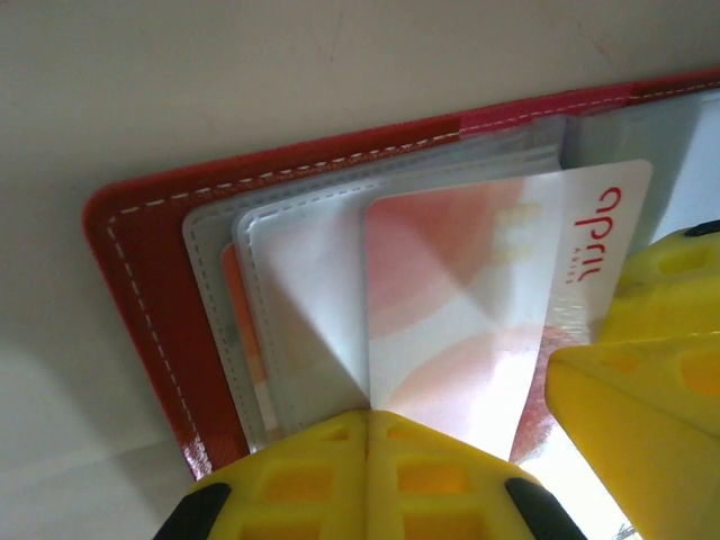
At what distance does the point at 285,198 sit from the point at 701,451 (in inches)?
2.69

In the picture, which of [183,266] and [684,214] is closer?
[183,266]

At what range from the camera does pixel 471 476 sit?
6.5 centimetres

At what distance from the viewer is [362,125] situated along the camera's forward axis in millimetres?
71

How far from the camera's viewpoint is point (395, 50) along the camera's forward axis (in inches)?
2.67

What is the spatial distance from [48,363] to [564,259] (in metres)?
0.091

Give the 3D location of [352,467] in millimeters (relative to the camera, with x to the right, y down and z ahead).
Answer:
(-1, 31, 68)

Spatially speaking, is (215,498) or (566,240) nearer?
(215,498)

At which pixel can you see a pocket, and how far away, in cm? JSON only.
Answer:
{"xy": [484, 305], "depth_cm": 8.6}

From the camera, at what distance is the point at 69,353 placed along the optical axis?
68 mm

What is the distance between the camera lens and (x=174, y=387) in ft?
0.237

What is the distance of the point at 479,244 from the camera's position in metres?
0.078

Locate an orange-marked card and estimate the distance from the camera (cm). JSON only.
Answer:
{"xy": [244, 318], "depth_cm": 7.0}

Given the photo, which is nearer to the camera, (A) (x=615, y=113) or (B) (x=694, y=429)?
(B) (x=694, y=429)

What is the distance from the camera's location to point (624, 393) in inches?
2.83

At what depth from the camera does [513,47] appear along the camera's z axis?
7.6 cm

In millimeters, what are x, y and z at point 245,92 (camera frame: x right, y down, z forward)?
(-16, -25, 62)

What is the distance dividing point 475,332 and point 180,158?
6.2 centimetres

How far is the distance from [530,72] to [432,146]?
2.6 centimetres
